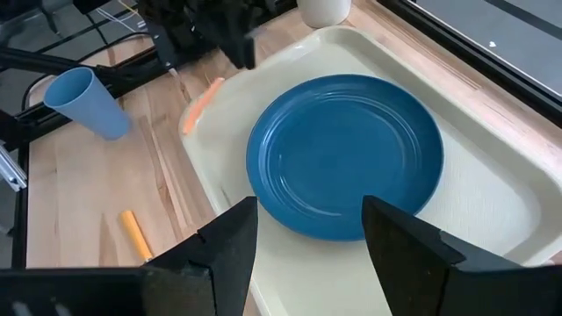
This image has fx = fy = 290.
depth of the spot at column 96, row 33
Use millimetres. 2283 mm
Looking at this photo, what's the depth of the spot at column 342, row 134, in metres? 0.400 m
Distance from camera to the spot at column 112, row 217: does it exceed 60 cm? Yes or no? No
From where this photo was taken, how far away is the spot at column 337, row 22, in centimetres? 53.4 cm
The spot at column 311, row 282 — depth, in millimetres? 324 mm
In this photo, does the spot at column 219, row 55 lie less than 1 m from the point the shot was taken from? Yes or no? Yes
